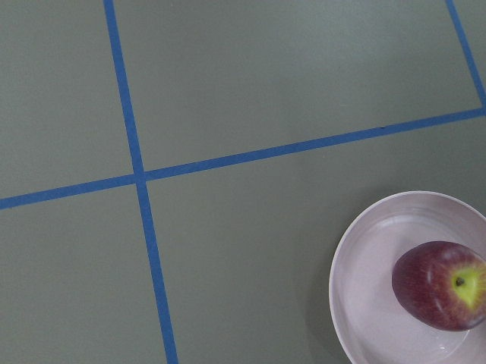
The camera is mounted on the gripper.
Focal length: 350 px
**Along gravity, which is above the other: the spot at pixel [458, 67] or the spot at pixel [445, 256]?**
The spot at pixel [445, 256] is higher.

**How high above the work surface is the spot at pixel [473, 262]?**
Its height is 7.0 cm.

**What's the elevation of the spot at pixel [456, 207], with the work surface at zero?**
Its height is 2.1 cm.

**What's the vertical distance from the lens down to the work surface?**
The camera is at 35.4 cm.

